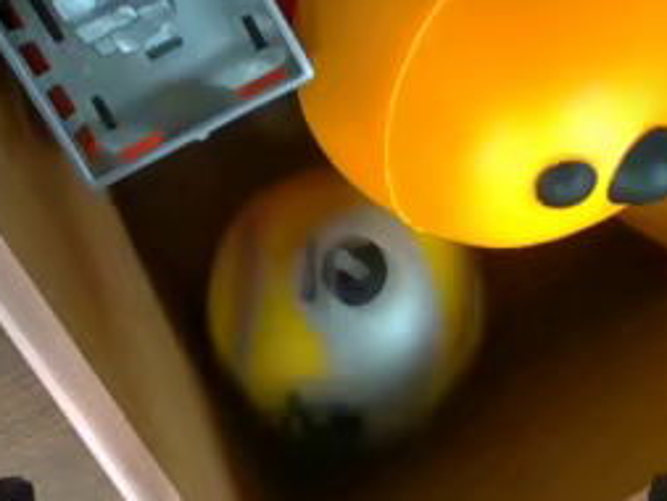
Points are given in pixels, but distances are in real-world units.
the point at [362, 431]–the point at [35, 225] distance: 8 cm
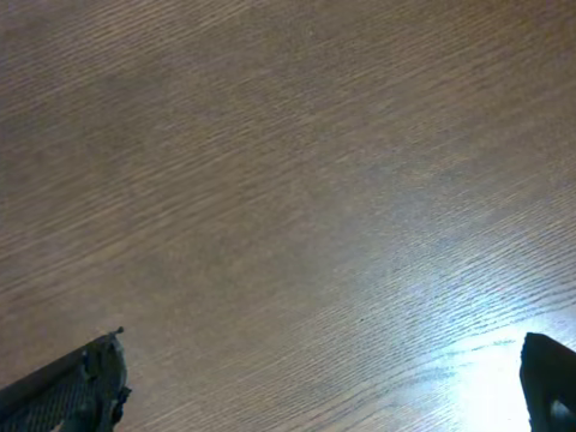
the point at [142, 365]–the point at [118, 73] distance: 18 cm
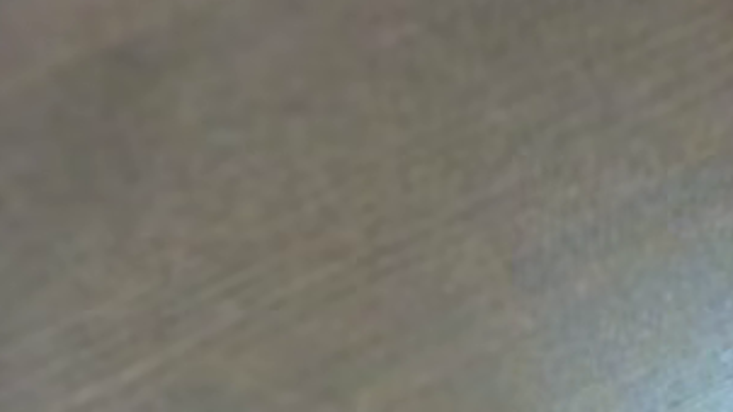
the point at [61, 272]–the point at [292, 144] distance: 8 cm
